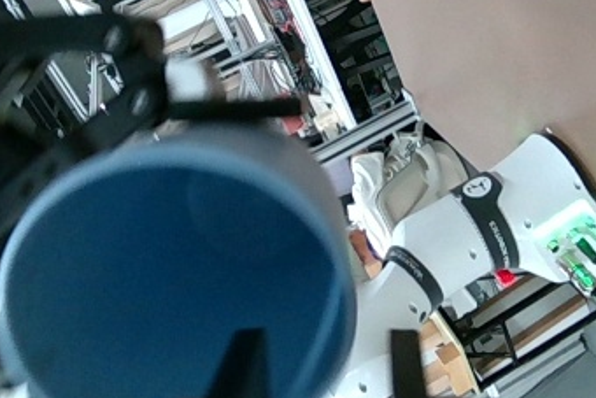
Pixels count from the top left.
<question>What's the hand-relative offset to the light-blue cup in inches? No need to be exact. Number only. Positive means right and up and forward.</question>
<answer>(-2, 1, 2)</answer>
